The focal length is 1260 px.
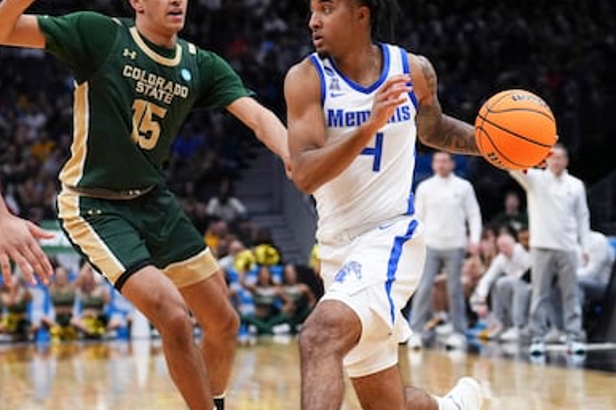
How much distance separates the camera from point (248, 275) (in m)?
17.5

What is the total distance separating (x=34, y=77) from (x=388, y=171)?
803 inches

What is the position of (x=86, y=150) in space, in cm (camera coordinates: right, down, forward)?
(-99, -24, 563)

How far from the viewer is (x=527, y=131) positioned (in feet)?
16.9

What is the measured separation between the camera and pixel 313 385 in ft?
15.0

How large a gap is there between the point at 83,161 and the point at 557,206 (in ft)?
26.0

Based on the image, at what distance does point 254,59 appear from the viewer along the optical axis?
2460cm

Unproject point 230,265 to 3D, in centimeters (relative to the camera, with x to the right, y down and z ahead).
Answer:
(-108, 85, 1764)

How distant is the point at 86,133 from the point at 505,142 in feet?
6.06

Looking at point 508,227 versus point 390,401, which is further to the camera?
point 508,227

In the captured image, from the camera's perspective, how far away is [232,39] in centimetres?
2535

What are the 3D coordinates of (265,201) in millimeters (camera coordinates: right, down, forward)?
(-776, -58, 23136)

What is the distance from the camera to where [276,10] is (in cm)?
2656

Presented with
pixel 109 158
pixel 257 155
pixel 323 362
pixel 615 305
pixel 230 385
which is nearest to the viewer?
pixel 323 362

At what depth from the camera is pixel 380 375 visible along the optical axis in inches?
199

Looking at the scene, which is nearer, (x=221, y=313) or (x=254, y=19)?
(x=221, y=313)

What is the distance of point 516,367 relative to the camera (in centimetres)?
1091

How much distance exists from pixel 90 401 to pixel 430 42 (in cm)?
1727

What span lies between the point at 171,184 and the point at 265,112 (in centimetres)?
1644

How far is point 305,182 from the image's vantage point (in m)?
4.74

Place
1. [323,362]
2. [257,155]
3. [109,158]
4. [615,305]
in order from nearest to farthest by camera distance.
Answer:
[323,362] < [109,158] < [615,305] < [257,155]

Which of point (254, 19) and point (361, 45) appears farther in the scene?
point (254, 19)

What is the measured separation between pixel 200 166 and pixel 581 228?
10477mm
